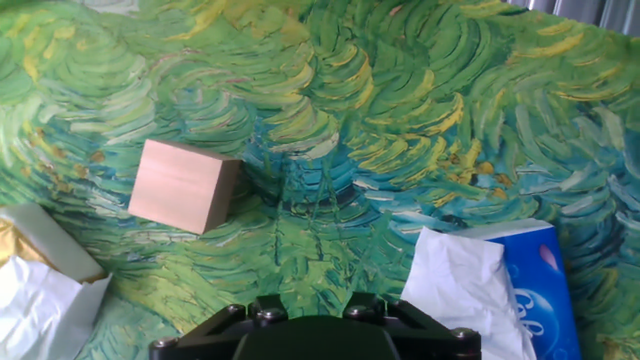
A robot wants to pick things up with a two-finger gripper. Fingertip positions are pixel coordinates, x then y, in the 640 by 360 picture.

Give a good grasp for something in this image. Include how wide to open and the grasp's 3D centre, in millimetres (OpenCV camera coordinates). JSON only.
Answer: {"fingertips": [[176, 237], [201, 131]], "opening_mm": 89, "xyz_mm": [-109, 7, 369]}

